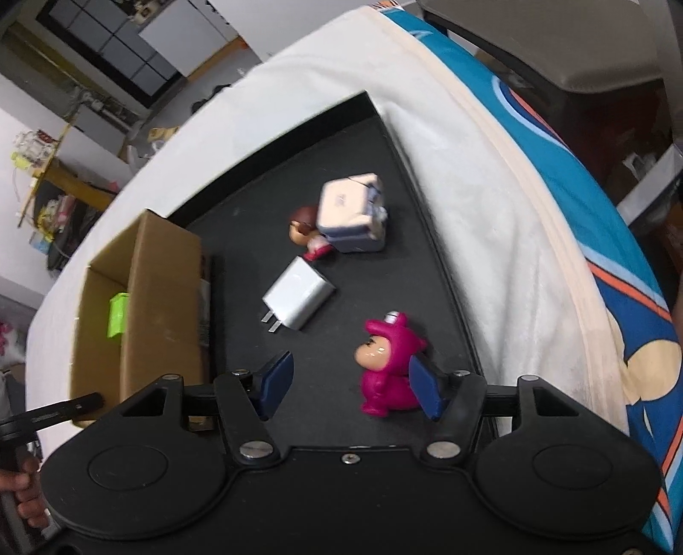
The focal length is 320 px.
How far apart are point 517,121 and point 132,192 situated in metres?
0.747

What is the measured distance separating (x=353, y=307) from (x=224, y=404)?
17.5cm

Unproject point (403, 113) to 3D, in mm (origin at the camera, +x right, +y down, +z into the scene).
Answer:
(52, -169, 283)

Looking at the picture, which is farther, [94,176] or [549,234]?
[94,176]

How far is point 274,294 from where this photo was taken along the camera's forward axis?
25.6 centimetres

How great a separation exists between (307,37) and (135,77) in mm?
3104

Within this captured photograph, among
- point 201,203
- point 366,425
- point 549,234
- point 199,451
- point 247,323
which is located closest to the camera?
point 199,451

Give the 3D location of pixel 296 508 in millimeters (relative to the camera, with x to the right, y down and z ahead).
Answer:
(-9, 37, 42)

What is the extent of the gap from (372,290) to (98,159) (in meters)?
2.083

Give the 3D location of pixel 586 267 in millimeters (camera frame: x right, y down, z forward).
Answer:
(147, -9, 159)

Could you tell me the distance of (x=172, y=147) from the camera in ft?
1.812

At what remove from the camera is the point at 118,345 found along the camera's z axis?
31.6 cm

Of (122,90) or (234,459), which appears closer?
(234,459)

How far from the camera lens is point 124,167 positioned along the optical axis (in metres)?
1.584

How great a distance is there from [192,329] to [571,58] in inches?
20.76

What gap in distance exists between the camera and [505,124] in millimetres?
229

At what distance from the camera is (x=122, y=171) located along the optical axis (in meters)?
1.559

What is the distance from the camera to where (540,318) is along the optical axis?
0.168 meters

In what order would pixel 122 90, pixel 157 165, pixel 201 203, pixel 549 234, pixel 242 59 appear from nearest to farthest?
pixel 549 234 < pixel 201 203 < pixel 157 165 < pixel 242 59 < pixel 122 90

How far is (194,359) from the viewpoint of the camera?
0.833ft

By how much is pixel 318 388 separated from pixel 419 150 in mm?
214

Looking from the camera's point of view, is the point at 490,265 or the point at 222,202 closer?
the point at 490,265

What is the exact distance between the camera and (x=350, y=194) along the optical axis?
0.225 metres
